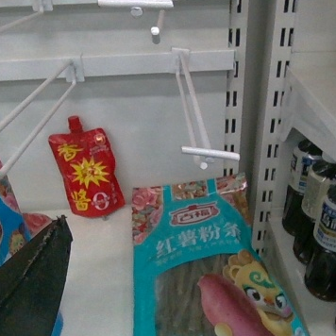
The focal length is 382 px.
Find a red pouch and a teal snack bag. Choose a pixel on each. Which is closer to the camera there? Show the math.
Red pouch: at (88, 172), depth ≈ 61.8 cm
Teal snack bag: at (210, 283), depth ≈ 46.5 cm
Compare the depths: 46.5 < 61.8
Answer: teal snack bag
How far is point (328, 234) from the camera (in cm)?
50.5
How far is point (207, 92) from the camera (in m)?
0.594
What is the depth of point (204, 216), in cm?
57.9
